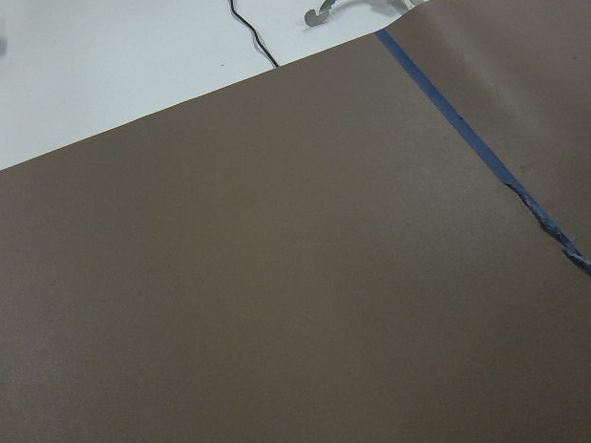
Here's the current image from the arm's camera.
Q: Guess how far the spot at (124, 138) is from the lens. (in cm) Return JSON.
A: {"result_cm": 38.9}
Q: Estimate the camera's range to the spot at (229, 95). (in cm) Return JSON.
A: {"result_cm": 39.9}
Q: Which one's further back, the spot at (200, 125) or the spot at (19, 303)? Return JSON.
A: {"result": "spot at (200, 125)"}
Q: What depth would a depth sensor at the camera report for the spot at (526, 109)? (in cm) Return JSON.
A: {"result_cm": 34.5}
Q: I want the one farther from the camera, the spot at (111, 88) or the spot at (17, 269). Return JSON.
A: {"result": "spot at (111, 88)"}
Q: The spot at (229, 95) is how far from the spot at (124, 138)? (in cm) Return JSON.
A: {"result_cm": 10.0}
